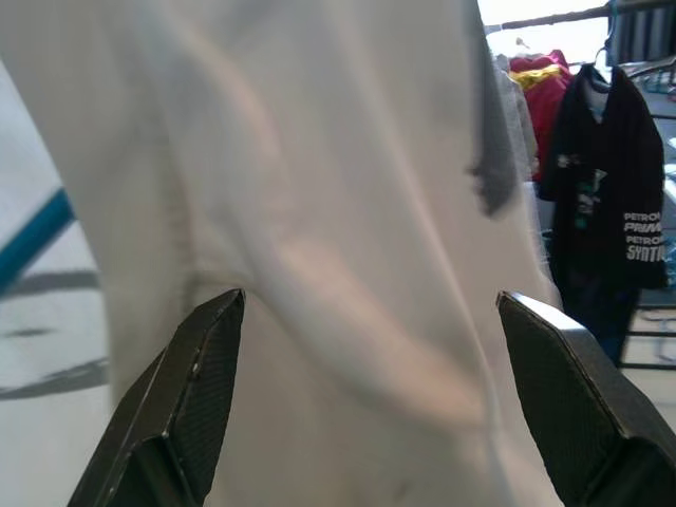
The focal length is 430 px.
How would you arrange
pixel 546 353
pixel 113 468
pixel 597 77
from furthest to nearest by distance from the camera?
pixel 597 77 → pixel 546 353 → pixel 113 468

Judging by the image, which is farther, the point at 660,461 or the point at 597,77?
the point at 597,77

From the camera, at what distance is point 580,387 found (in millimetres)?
76

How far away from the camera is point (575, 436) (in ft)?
0.25

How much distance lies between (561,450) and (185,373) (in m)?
0.07

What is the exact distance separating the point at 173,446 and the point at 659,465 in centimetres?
7.6

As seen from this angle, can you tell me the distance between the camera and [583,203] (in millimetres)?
831

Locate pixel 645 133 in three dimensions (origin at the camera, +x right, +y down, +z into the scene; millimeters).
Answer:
(569, -214, 786)

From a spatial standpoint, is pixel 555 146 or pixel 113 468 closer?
pixel 113 468

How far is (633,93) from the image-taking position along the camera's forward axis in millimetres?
770

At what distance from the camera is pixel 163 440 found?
6.7cm

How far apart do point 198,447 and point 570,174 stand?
35.39 inches

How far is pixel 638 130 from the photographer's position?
78.8 centimetres

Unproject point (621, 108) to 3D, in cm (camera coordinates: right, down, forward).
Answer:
(52.1, -25.9, 78.1)

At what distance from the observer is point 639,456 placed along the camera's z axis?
0.07m

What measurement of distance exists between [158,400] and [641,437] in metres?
0.08

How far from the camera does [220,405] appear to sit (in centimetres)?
8.7

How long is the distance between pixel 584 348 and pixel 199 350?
75mm

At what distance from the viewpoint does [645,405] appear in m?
0.07

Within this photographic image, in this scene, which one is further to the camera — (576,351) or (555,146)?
(555,146)

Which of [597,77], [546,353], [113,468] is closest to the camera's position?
[113,468]

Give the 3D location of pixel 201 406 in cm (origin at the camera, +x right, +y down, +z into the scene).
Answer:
(-2.5, 2.8, 7.7)
